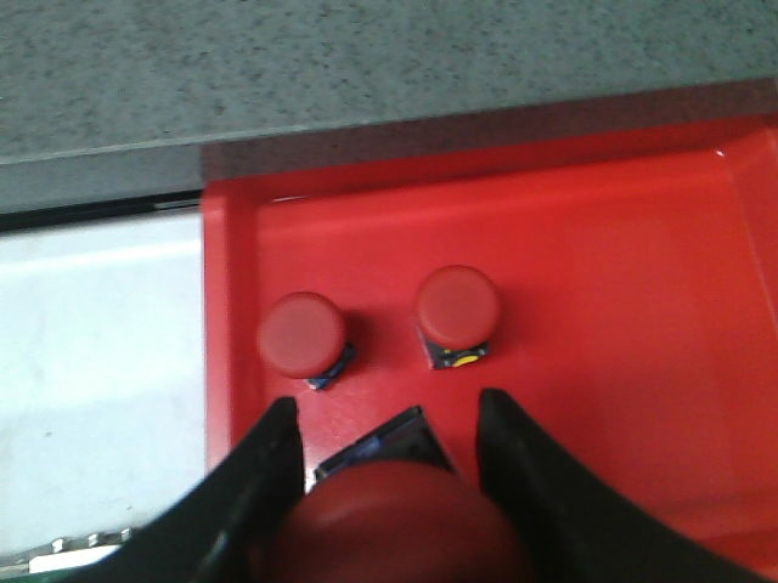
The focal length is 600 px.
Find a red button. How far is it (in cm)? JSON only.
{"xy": [304, 328], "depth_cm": 25.9}
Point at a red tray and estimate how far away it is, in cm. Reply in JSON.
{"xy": [625, 245], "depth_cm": 34.5}
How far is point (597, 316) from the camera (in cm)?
33.3
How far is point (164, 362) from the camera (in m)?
0.334
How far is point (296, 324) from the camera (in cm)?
25.9
